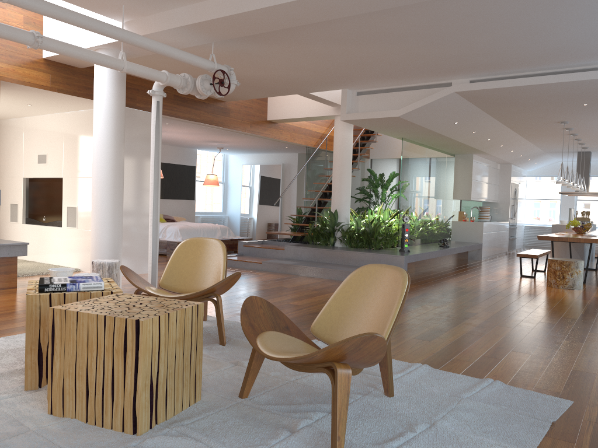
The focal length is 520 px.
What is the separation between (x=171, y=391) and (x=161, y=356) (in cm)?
21

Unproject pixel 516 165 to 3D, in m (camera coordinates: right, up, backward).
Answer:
(5.63, 1.52, -13.40)

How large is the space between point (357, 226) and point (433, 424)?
249 inches

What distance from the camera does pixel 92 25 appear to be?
4.08 metres

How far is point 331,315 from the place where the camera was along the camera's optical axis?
284cm

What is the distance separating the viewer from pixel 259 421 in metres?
2.48

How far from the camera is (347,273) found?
7224 millimetres

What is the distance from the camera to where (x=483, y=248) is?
11.1 meters

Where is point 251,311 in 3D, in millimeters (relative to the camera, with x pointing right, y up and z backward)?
(-250, -463, -2749)

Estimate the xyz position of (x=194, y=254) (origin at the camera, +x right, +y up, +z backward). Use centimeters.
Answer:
(-89, -26, -438)

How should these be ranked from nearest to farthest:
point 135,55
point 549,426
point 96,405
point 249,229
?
point 96,405, point 549,426, point 135,55, point 249,229

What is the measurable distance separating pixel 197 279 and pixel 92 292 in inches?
55.6

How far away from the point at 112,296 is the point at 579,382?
2853 millimetres

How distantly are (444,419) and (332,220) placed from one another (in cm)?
618

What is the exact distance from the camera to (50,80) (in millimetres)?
6017

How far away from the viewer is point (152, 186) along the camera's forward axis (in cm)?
529

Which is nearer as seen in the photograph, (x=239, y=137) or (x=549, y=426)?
(x=549, y=426)

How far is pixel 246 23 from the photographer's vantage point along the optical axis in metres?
4.54

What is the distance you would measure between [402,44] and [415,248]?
14.5ft

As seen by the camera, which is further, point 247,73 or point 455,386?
point 247,73

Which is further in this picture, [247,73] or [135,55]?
[247,73]

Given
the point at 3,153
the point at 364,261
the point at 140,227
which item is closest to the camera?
the point at 140,227

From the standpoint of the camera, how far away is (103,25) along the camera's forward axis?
13.6 ft
